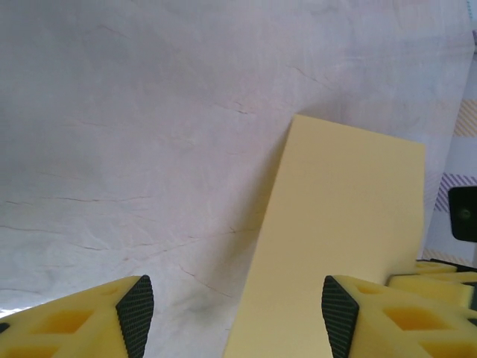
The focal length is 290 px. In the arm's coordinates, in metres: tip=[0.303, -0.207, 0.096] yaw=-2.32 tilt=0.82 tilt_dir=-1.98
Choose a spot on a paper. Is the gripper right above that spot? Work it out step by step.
Paper: at (335, 246)
Spot straight below the gripper: (125, 228)
Error right in the image ≈ 0.104 m
Error up in the image ≈ -0.024 m
Image right, in the arm's axes = (cos(yaw), sin(yaw)) = (cos(-2.32), sin(-2.32)) = (-0.681, -0.732)
Image up, in the arm's axes = (-sin(yaw), cos(yaw)) = (0.732, -0.681)
Move = error right * image right + error up * image up = 0.104 * (-0.681, -0.732) + (-0.024) * (0.732, -0.681) = (-0.088, -0.060) m
Goal = tip + move = (0.303, -0.207) + (-0.088, -0.060) = (0.215, -0.267) m
Distance to move = sqrt((-0.088)^2 + (-0.060)^2) = 0.107 m
Lined up (within 0.02 m)? 0.107 >= 0.02, so no
